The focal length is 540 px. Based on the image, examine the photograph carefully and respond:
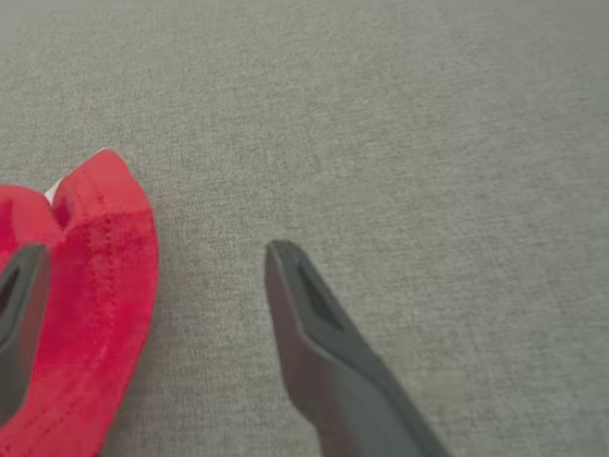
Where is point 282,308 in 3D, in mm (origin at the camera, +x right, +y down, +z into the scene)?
(-4, 14, 102)

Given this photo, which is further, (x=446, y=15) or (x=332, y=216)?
(x=446, y=15)

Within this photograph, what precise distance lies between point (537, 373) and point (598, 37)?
0.463 feet

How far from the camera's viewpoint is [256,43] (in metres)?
0.241

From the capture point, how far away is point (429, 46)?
9.08 inches

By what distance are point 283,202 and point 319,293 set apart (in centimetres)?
8.3

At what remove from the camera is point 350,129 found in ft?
0.660

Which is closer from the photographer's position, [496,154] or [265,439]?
[265,439]

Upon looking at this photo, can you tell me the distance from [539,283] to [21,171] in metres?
0.178

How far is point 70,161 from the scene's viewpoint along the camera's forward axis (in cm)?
19.9

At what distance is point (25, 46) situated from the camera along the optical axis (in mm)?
268

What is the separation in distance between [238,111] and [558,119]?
0.347 ft

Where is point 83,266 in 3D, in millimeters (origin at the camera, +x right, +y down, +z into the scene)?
(-57, 11, 134)

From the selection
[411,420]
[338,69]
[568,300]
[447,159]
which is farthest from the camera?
[338,69]

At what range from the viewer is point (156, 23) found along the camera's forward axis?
26.6 centimetres

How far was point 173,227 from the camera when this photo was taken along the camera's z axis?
17.6 centimetres

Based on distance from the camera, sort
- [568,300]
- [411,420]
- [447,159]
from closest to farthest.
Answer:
[411,420]
[568,300]
[447,159]

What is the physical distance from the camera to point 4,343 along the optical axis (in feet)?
0.243

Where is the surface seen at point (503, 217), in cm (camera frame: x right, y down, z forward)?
(5.5, -0.4, 17.6)

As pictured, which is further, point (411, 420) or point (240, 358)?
point (240, 358)

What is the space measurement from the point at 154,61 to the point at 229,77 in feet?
0.138

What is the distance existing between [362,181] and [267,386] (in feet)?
0.241

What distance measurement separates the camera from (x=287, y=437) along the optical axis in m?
0.139
